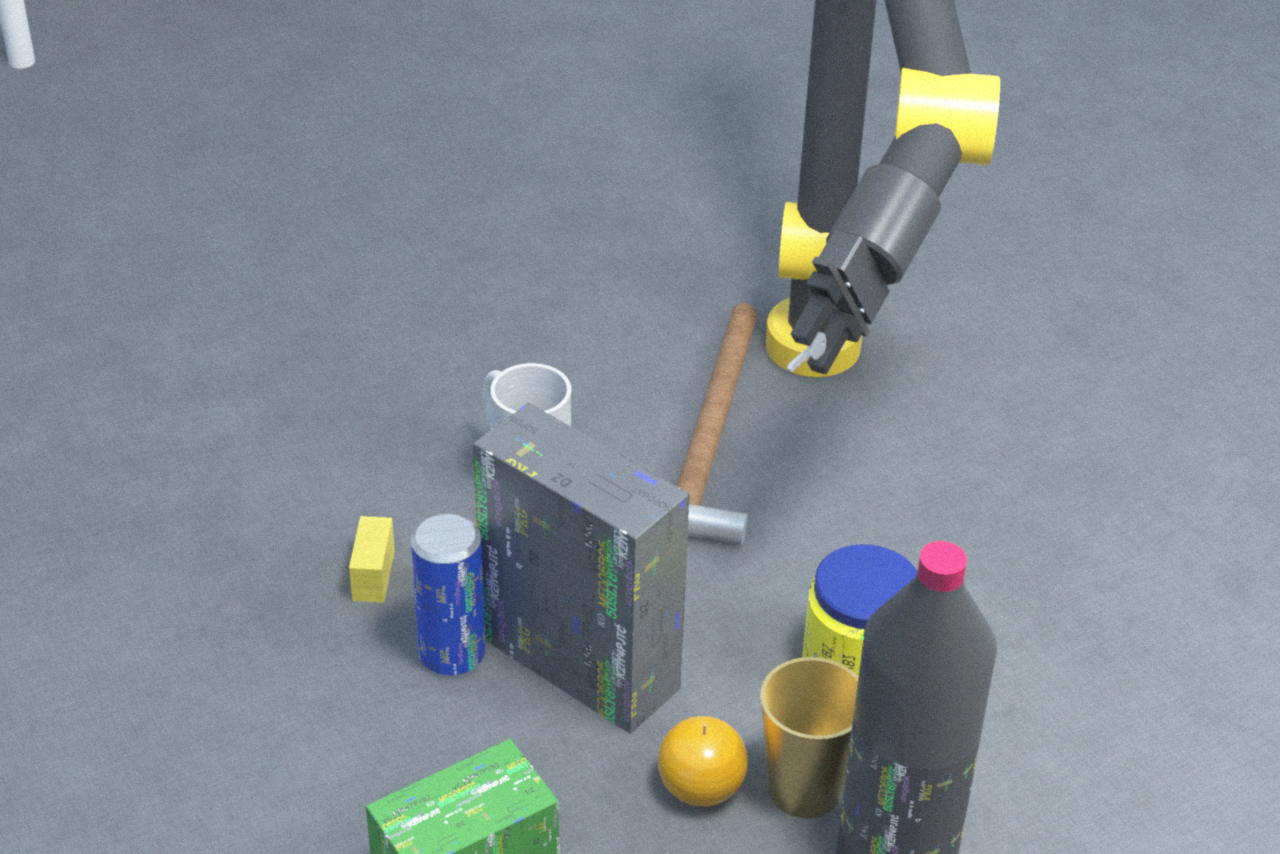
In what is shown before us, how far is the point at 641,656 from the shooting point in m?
1.624

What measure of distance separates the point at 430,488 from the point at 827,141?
1.495 feet

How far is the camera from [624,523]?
5.058 feet

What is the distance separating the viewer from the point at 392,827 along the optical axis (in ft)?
4.925

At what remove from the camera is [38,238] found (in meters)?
2.134

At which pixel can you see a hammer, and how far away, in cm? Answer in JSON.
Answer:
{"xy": [712, 433], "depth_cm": 190.0}

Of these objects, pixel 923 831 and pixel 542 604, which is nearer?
pixel 923 831

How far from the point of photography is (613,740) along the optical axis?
1.666 m

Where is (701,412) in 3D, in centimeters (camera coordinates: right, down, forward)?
(5.5, -1.3, 192.4)

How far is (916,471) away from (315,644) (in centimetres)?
54.8

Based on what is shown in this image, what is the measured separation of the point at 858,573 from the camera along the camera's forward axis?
5.465 feet

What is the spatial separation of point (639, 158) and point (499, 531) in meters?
0.720

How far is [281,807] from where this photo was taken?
5.288 ft

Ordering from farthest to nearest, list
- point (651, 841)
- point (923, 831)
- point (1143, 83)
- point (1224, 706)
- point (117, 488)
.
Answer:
point (1143, 83), point (117, 488), point (1224, 706), point (651, 841), point (923, 831)

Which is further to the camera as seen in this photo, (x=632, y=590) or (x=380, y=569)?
(x=380, y=569)

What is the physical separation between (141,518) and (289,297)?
0.319 metres

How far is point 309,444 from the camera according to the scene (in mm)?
1914

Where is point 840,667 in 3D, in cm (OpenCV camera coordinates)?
(14.7, 17.6, 158.7)

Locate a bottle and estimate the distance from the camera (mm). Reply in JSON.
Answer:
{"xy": [918, 714], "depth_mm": 1417}
